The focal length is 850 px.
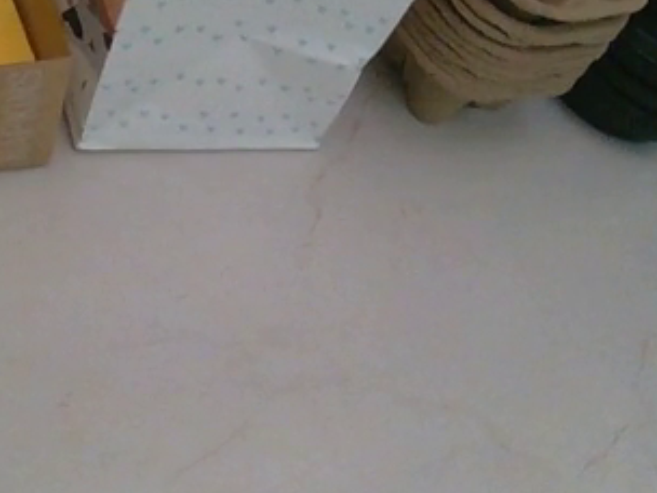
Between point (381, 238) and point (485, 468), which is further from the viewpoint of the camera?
point (381, 238)

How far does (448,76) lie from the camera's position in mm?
389

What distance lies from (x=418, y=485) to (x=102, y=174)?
6.69 inches

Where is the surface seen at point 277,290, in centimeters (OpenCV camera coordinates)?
(-2.1, 1.8, 33.7)

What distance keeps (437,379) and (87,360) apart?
0.140 metres

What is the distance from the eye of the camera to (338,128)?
1.327 feet

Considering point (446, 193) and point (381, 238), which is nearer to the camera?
point (381, 238)

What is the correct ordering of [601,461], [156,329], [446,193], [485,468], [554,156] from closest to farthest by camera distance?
[156,329]
[485,468]
[601,461]
[446,193]
[554,156]

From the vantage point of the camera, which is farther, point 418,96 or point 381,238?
point 418,96

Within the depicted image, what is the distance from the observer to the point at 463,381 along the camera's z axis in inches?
13.76

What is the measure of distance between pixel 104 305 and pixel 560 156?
266 mm

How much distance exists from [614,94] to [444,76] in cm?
12.5

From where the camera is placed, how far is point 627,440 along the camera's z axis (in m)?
0.369

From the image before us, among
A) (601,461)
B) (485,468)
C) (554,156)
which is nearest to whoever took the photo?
(485,468)

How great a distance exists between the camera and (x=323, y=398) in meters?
0.317

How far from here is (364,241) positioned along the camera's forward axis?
37.1 centimetres

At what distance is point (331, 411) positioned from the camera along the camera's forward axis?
1.035 feet

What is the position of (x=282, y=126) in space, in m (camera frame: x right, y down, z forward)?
(-0.021, -0.051, 0.368)

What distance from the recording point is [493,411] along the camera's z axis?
1.140ft

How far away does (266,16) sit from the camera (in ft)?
1.022

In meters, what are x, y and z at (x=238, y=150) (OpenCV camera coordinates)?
(-0.040, -0.042, 0.371)

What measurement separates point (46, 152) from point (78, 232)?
3.4cm

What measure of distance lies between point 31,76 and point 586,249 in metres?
0.275
